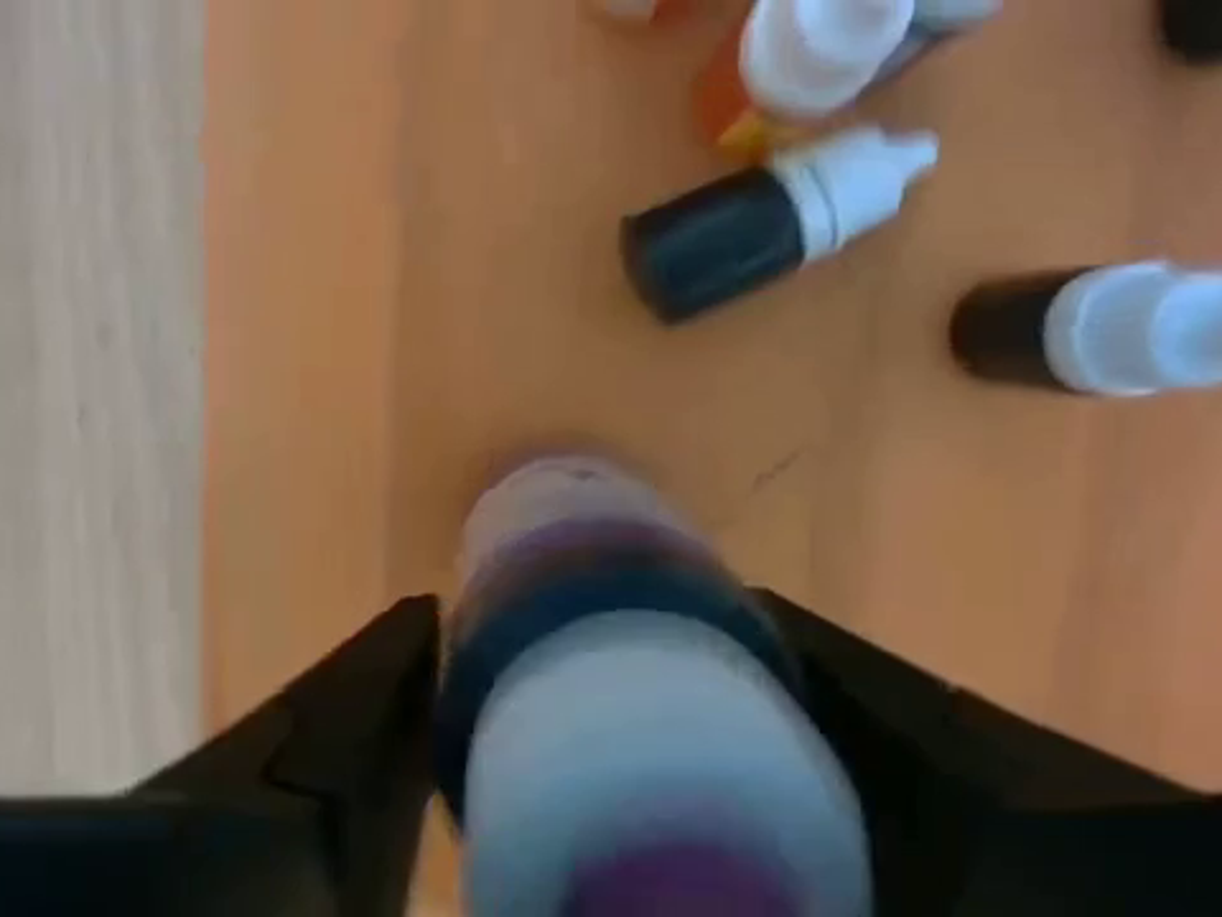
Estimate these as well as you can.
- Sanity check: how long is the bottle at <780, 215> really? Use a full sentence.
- At full length, the bottle at <780, 215> measures close to 5.2 cm.
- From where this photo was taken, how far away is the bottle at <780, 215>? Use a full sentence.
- The bottle at <780, 215> appears at a camera distance of 12.2 cm.
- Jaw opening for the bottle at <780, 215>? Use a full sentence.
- The true width of the bottle at <780, 215> is 1.5 cm.
